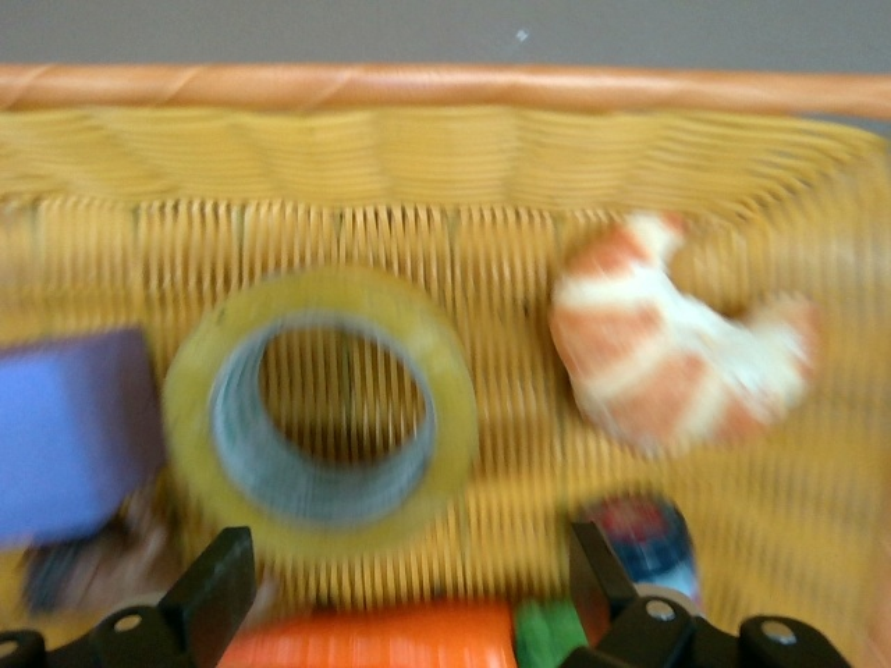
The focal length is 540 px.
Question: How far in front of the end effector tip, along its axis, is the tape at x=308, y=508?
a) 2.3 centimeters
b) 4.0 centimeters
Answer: b)

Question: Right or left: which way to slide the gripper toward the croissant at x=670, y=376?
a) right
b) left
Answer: a)

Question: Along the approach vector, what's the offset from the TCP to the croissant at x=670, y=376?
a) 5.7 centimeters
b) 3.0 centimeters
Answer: b)

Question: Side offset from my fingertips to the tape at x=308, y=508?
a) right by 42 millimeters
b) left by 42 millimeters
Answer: b)

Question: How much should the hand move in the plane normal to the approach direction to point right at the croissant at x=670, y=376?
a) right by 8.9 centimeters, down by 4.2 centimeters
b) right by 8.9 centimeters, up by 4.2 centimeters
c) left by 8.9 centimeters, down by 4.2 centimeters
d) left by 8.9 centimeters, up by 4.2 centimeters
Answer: b)

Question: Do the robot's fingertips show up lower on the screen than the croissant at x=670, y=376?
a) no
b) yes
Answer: b)

